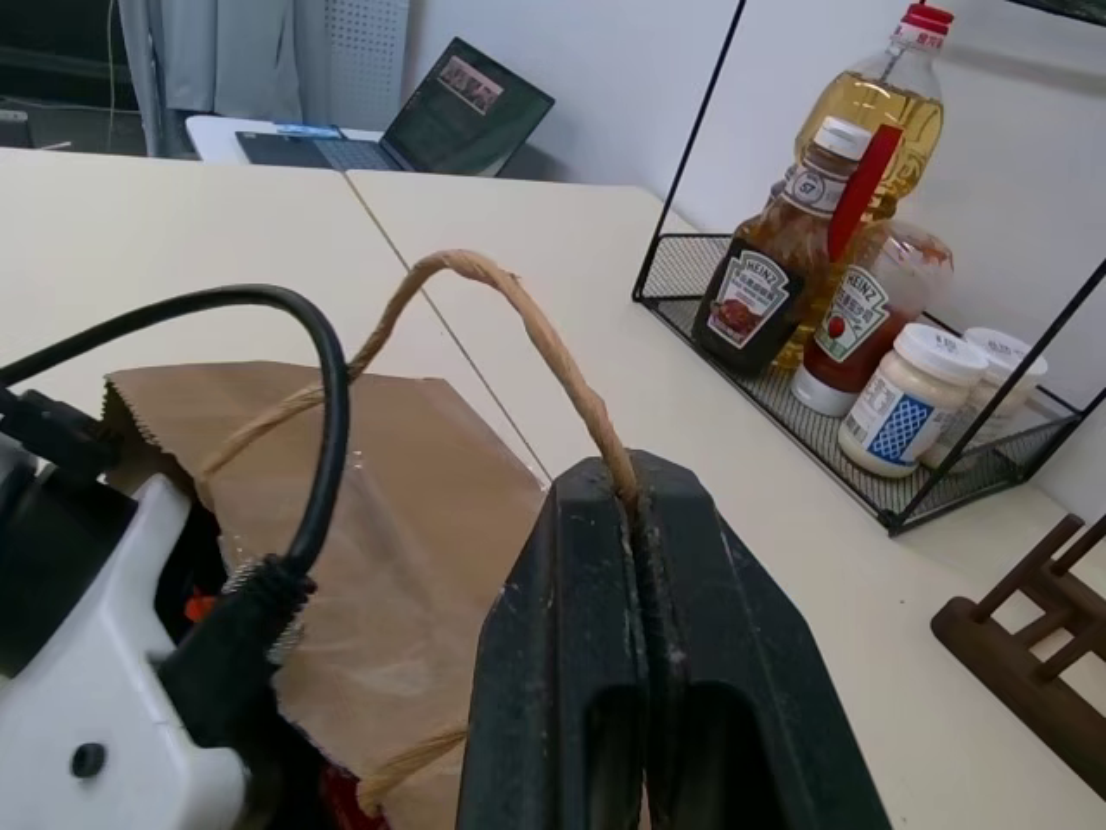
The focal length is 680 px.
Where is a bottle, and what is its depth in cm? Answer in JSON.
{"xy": [778, 263], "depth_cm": 48.8}
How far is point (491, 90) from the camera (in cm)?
104.2
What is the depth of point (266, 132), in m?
1.095
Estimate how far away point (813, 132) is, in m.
0.492
